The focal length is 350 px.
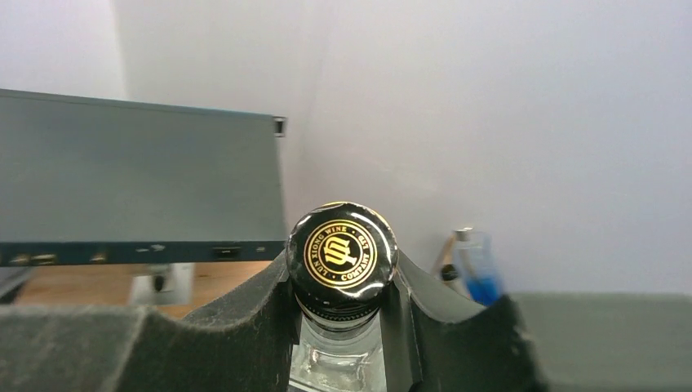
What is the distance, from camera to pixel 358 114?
2.029ft

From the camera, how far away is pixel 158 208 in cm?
41.3

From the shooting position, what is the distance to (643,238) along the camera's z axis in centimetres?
56.0

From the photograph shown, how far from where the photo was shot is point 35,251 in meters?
0.35

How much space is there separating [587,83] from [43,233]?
2.244ft

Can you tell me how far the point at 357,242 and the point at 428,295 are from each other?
2.4cm

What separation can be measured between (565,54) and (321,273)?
0.54m

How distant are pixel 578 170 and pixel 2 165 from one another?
77.4 cm

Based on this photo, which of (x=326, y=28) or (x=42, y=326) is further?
(x=326, y=28)

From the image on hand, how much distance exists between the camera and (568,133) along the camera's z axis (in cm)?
52.4

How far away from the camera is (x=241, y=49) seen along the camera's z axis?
62.5 cm

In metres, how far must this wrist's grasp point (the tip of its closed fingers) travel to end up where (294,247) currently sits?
0.05

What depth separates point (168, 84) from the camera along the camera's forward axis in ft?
2.34

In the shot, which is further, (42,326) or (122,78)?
(122,78)

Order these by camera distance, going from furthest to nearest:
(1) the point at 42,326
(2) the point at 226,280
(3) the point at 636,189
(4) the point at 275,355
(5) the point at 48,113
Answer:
(2) the point at 226,280 → (3) the point at 636,189 → (5) the point at 48,113 → (4) the point at 275,355 → (1) the point at 42,326

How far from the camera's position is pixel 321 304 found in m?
0.09

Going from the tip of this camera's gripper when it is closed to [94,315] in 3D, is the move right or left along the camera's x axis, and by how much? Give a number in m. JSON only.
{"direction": "left", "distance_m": 0.022}

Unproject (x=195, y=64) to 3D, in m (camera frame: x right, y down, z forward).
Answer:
(-0.287, -0.257, 0.668)

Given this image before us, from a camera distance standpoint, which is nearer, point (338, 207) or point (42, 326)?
point (42, 326)

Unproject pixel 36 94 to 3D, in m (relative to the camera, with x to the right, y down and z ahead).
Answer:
(-0.456, -0.154, 0.514)

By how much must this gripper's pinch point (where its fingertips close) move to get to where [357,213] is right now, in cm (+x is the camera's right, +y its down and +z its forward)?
(0.5, -1.5, -4.9)

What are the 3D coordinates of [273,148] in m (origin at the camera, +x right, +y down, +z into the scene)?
(-0.114, -0.080, 0.552)

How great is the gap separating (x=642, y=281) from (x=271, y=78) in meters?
0.73

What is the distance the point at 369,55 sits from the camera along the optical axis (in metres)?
0.56

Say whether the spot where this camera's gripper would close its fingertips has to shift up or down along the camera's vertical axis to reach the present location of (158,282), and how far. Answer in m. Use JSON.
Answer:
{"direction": "down", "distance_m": 0.127}

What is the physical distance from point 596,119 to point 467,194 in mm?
219

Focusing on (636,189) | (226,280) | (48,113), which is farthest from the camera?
(226,280)
